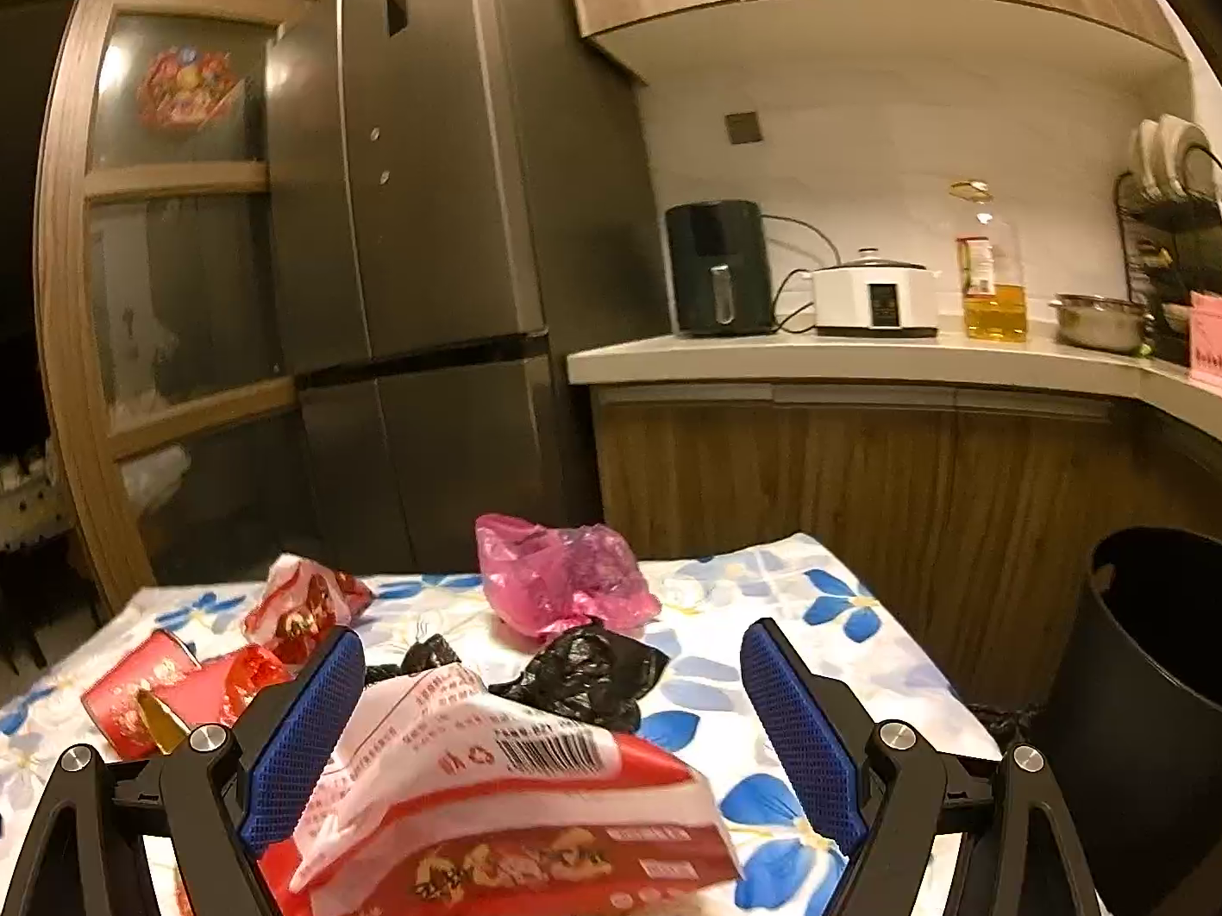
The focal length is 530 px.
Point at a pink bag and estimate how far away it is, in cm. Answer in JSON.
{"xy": [547, 582], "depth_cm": 32.4}
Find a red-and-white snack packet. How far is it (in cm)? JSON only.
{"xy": [455, 804], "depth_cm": 13.7}
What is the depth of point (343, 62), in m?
0.765
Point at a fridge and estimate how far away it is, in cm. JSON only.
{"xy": [465, 224], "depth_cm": 76.6}
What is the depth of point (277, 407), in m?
1.190
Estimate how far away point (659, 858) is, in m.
0.127
